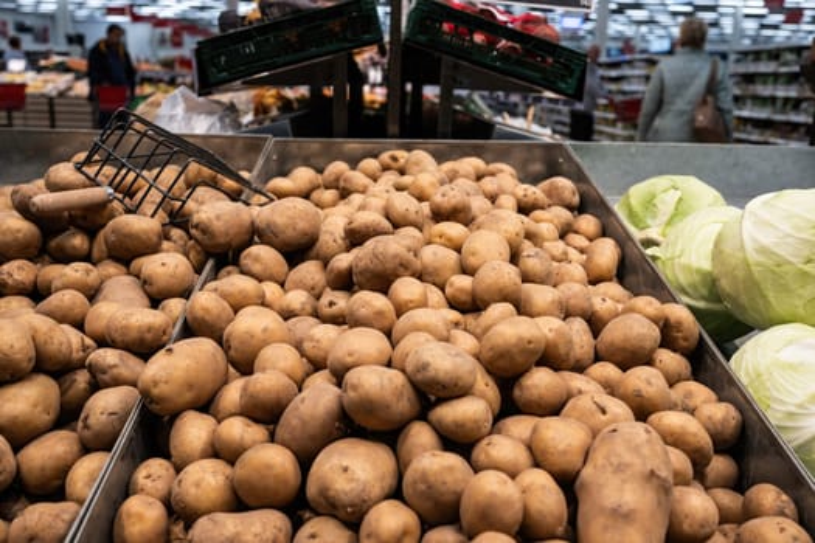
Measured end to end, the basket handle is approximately 0.10 meters.
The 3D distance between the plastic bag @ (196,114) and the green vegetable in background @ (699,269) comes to 1.21 meters.
